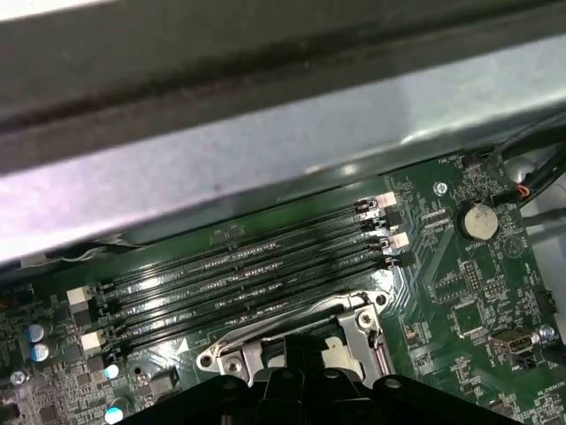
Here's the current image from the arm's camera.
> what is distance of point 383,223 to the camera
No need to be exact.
18 cm
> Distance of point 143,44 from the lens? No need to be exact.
3 cm
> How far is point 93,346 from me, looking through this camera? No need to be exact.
15 cm
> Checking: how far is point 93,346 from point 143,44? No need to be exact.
15 cm
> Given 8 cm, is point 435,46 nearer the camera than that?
yes
